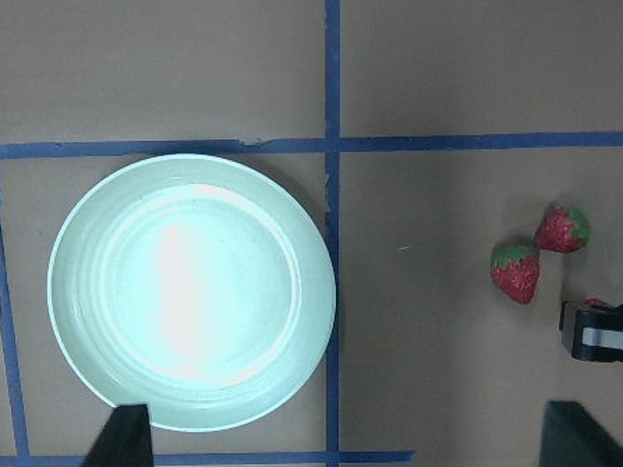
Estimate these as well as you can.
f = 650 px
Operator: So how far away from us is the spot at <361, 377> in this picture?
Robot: ~485 millimeters
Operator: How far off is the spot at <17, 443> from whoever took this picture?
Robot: ~491 millimeters
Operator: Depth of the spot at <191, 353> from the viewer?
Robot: ~472 millimeters
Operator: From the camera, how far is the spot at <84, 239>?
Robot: ~446 millimeters
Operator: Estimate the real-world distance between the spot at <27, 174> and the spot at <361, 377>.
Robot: ~280 millimeters
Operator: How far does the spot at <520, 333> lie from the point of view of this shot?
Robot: ~482 millimeters
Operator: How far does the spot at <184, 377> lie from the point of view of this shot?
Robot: ~474 millimeters
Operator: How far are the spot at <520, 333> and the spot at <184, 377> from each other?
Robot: ~250 millimeters
